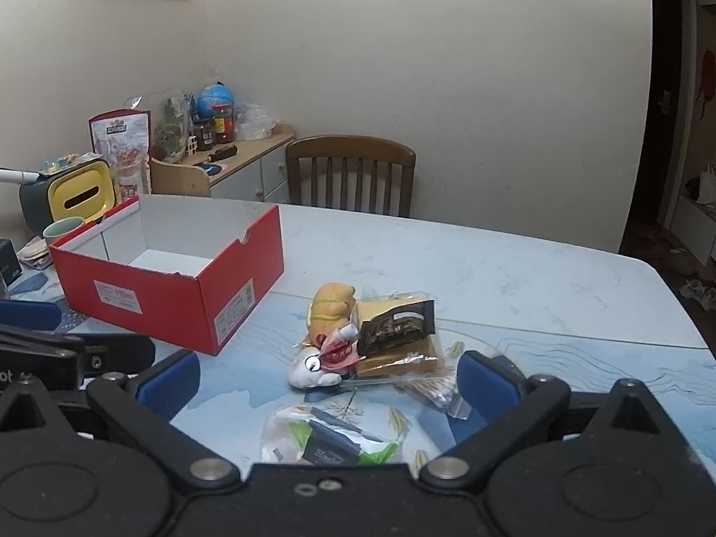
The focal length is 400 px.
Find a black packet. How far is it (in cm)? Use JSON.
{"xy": [410, 323], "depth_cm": 37.2}
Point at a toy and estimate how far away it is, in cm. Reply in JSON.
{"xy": [329, 313], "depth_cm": 42.3}
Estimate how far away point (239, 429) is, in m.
0.352
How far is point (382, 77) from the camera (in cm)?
125.5
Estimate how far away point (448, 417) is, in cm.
35.9
